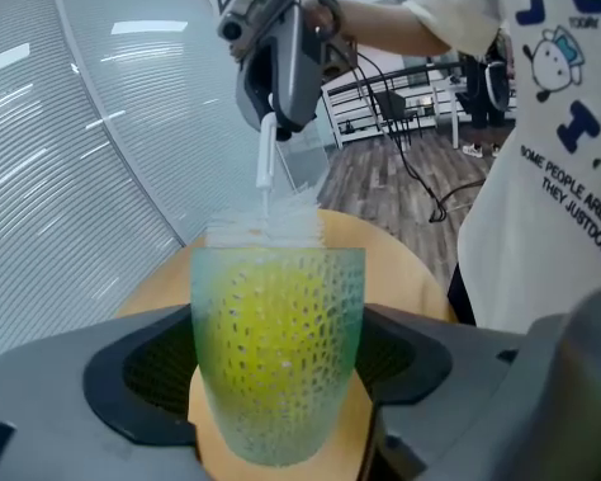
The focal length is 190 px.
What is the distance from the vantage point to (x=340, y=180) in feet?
7.735

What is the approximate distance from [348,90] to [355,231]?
11.452ft

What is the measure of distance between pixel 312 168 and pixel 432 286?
6.798ft

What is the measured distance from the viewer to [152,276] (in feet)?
2.180

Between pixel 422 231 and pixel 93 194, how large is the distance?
6.295ft

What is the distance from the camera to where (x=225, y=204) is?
1.051 m

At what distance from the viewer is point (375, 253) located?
1.372ft

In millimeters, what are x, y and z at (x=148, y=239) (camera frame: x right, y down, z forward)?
(-651, 12, 676)

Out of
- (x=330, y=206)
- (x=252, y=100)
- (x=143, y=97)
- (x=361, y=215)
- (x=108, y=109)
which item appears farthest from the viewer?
(x=330, y=206)

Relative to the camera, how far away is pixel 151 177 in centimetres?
65.4

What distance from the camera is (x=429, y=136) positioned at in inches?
93.45

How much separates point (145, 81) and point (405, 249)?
120.7 cm

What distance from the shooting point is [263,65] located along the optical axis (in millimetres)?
118

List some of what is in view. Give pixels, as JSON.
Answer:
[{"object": "translucent cup", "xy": [278, 355]}]

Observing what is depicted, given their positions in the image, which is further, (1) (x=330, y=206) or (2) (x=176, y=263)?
(1) (x=330, y=206)

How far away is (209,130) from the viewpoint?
35.51 inches

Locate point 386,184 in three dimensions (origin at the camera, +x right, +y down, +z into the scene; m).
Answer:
(0.930, -0.575, 1.949)

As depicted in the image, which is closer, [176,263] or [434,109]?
[176,263]
